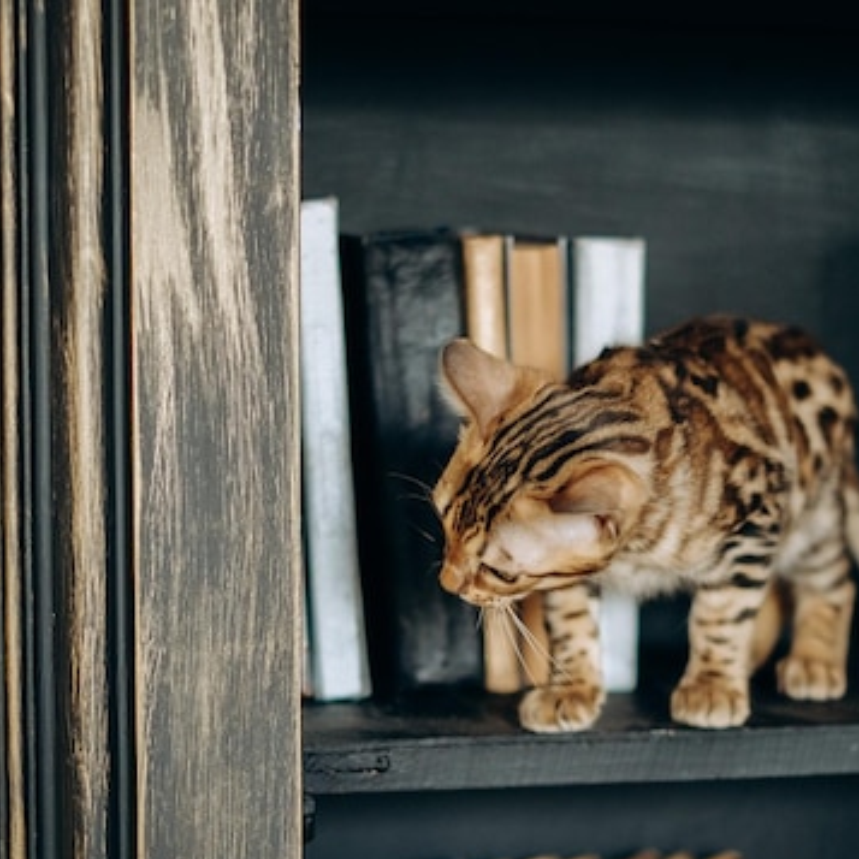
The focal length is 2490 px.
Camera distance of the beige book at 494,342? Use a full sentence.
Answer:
From the lens, the beige book at 494,342 is about 113.6 cm away.
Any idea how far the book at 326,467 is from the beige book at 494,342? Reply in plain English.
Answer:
Straight-line distance, the book at 326,467 to the beige book at 494,342: 9.6 cm.
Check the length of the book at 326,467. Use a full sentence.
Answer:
The physical length of the book at 326,467 comes to roughly 22.5 cm.
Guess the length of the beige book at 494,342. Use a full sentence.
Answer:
At full length, the beige book at 494,342 measures close to 20.5 cm.
